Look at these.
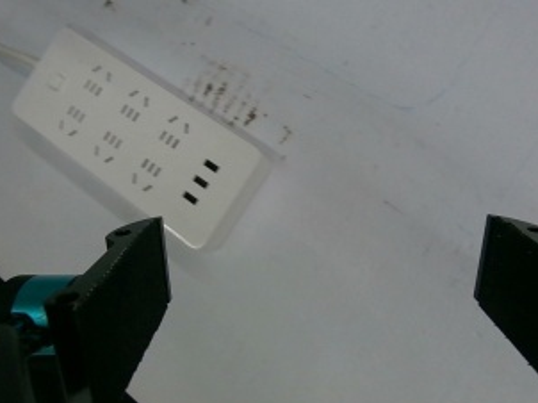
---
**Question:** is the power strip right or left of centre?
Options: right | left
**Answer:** left

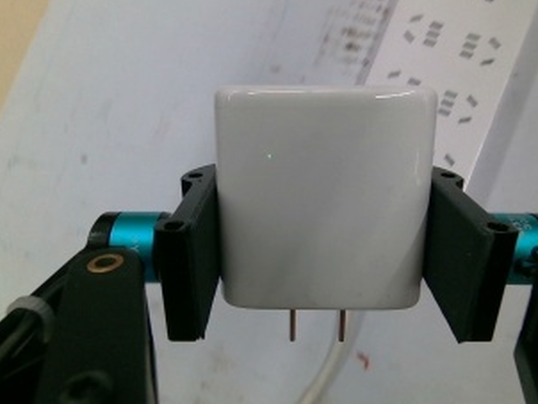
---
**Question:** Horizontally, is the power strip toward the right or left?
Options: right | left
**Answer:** right

